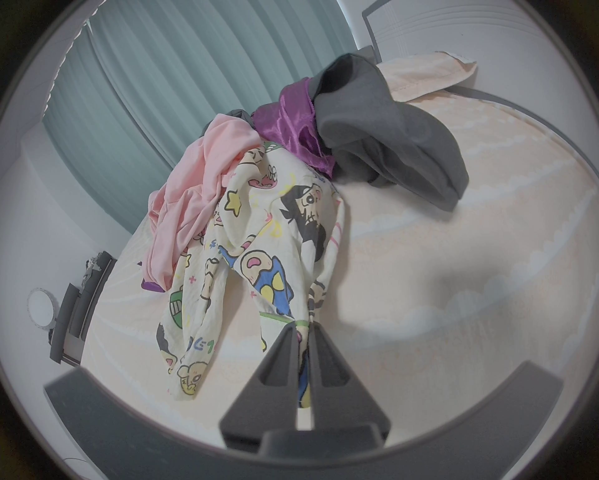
**Question:** How far does the camera sit from the point at column 158, row 319? A rough figure will do. Answer in a sentence.
**Answer:** The point at column 158, row 319 sits 167mm from the camera.

**Question:** How far away does the point at column 199, row 322 sit from the point where this was shot? A rough figure will do. Answer in a sentence.
**Answer:** The camera depth at the point at column 199, row 322 is 115mm.

**Question:** Tell me how far into the scene the point at column 266, row 286 sits, measured from the camera. A rough figure will do. Answer in a sentence.
**Answer:** The z-distance from the camera to the point at column 266, row 286 is 100mm.

**Question:** The point at column 202, row 248 or the point at column 303, row 286: which one is nearer the camera? Answer in a sentence.
**Answer:** Between the point at column 202, row 248 and the point at column 303, row 286, the one that comes first in depth is the point at column 303, row 286.

**Question:** Depth estimate for the point at column 304, row 188, please. A rough figure will do. Answer in a sentence.
**Answer:** Measured from the camera, the point at column 304, row 188 is 108mm away.

**Question:** What's the depth of the point at column 377, row 147 in this frame? A rough figure will do. Answer in a sentence.
**Answer:** The camera is separated from the point at column 377, row 147 by 86mm.

**Question:** Calculate the distance from the point at column 303, row 286 to the point at column 266, row 286. A rough figure will do. Answer in a sentence.
**Answer:** Measured point to point, the point at column 303, row 286 and the point at column 266, row 286 are 26mm apart.

